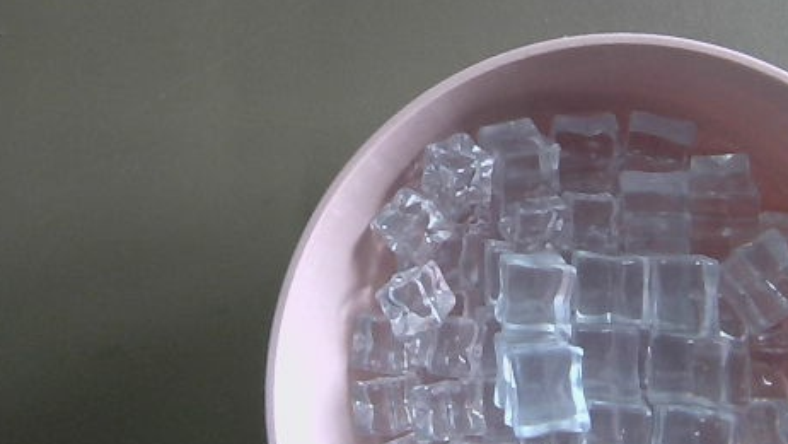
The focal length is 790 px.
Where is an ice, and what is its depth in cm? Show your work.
Pixel: (415, 297)
Edge pixels: (386, 315), (446, 285)
Span in pixels = sqrt((446 - 386)^2 + (315 - 285)^2) = 67 px
Real span: about 2.3 cm
Distance = focal length * real span / span in pixels = 790 * 2.3 / 67 = 27.1 cm
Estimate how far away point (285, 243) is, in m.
0.328
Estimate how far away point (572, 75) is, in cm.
25.3
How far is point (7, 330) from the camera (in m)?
0.331
